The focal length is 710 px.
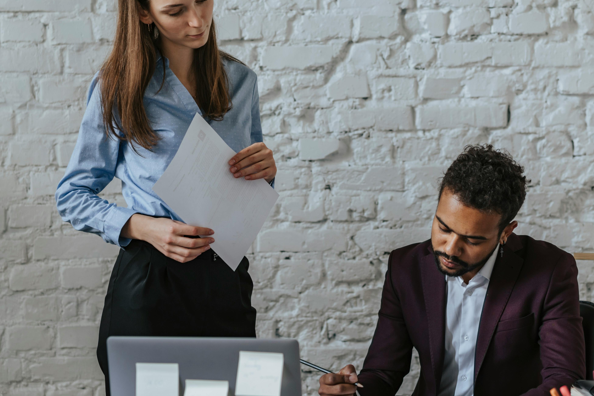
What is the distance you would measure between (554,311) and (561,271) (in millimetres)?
105

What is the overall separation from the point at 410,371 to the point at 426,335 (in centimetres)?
54

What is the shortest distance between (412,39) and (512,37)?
329 mm

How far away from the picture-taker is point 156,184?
147 cm

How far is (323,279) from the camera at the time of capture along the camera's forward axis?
2333mm

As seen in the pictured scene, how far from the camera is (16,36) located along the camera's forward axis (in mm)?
2266

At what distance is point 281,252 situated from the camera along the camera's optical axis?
2.33 meters

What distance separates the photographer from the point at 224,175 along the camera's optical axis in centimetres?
160

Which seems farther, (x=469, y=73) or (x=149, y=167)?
(x=469, y=73)

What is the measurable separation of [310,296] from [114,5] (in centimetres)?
112

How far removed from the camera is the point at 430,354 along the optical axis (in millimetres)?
1762

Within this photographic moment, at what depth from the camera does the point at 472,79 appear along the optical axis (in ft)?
7.57

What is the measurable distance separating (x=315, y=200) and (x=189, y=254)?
2.67 feet

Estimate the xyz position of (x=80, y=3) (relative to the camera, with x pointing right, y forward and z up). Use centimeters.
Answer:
(-68, 226, 61)

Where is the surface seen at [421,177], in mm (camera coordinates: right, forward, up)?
(408, 2312, 68)

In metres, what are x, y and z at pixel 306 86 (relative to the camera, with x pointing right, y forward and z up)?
(0.03, 2.31, 0.36)

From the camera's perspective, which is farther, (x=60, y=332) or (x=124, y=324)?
(x=60, y=332)

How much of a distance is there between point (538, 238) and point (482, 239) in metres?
0.73

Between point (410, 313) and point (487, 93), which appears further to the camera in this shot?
point (487, 93)

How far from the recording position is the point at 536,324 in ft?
5.59

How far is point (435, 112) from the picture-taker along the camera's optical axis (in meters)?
2.31
